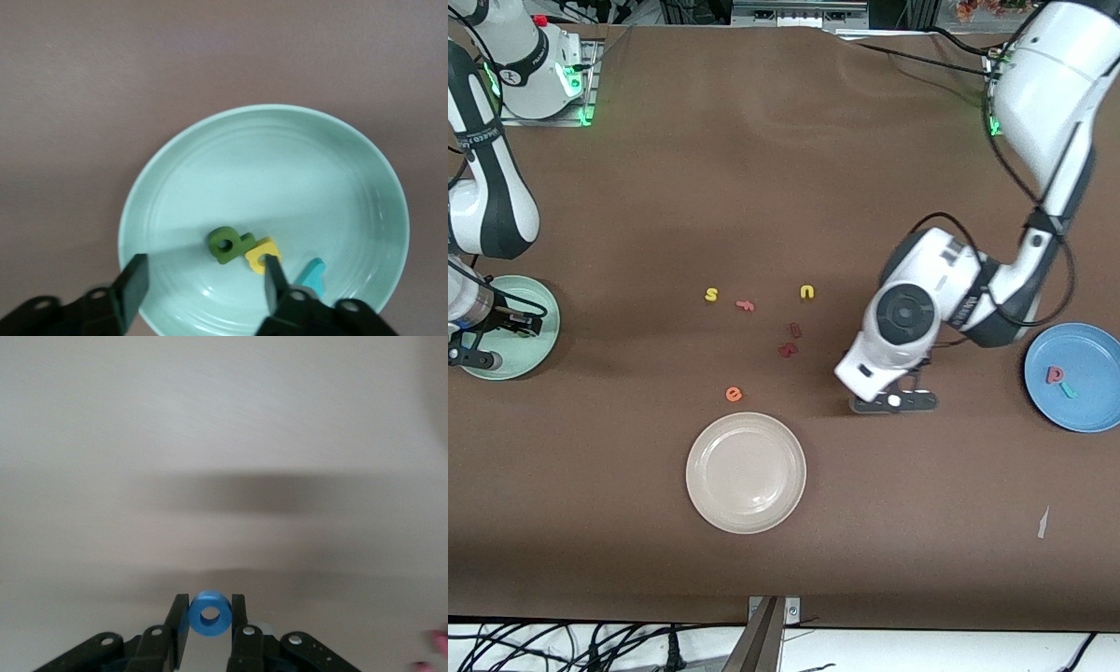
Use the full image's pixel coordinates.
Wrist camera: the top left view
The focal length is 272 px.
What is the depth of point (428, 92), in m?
0.19
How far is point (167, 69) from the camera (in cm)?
18.0
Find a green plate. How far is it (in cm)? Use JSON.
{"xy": [280, 168], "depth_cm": 19.4}
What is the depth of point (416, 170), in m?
0.20
